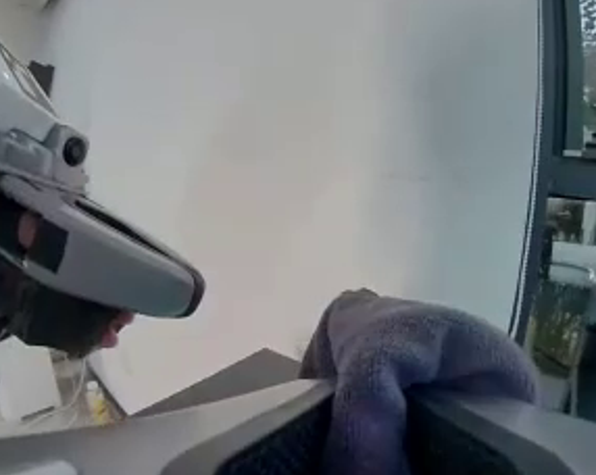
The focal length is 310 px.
Which of these is closer to the viewer: the cloth at x=399, y=346 or the spot at pixel x=251, y=132?
Options: the cloth at x=399, y=346 | the spot at pixel x=251, y=132
-> the cloth at x=399, y=346
Order the spot at pixel x=338, y=3 and the spot at pixel x=123, y=403 by distance to the camera: which is closest?
Options: the spot at pixel x=338, y=3 | the spot at pixel x=123, y=403
-> the spot at pixel x=338, y=3
Distance of the spot at pixel x=411, y=201 from the lens?
Options: 16 cm | 35 cm
-> 35 cm
Could you check if the spot at pixel x=459, y=171 is closer to the camera than 20 cm?
Options: Yes | No
-> No
Is the spot at pixel x=311, y=163 further away from the camera than the spot at pixel x=459, y=269?
Options: Yes | No
-> Yes
how far away is the spot at pixel x=123, y=403 from the cloth at x=399, y=346
Options: 68 cm | 680 cm | 316 cm | 147 cm
-> 147 cm
So how far is the spot at pixel x=338, y=3 from the spot at pixel x=251, y=132?
Options: 25 cm | 43 cm | 14 cm | 73 cm
-> 25 cm
